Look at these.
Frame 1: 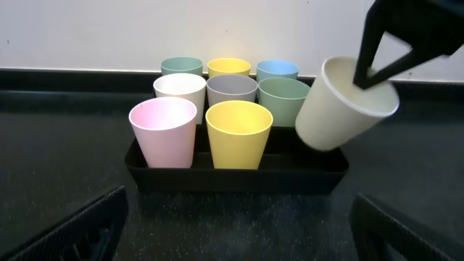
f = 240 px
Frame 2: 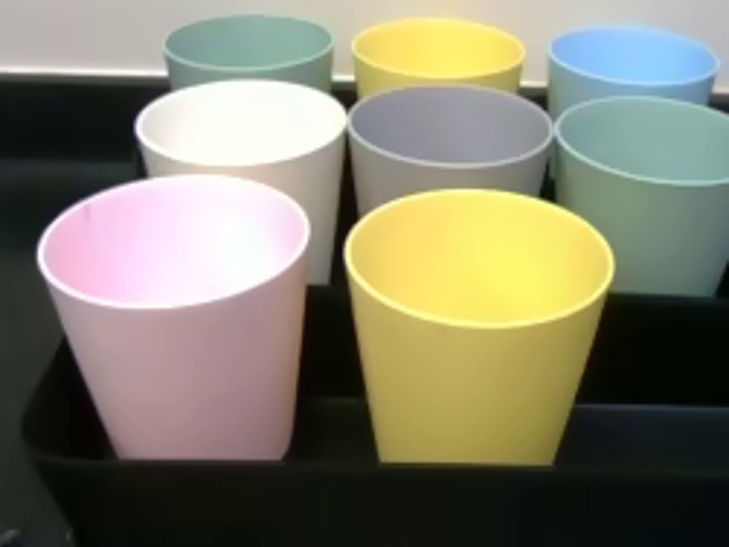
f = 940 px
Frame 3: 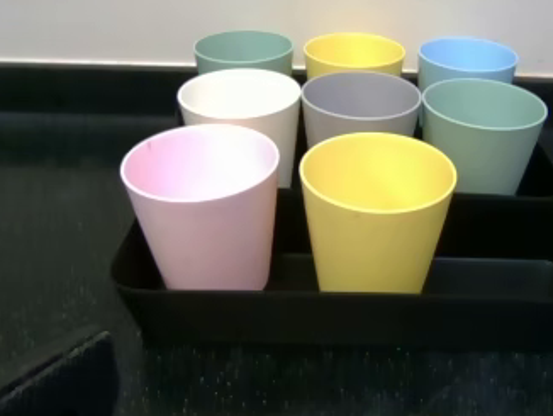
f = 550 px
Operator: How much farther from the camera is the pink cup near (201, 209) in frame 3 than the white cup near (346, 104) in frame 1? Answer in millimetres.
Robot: 50 millimetres
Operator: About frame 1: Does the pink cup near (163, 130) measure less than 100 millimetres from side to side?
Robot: yes
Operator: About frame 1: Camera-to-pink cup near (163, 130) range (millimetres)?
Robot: 242 millimetres
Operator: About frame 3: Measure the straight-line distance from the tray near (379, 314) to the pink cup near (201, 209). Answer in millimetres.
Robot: 97 millimetres
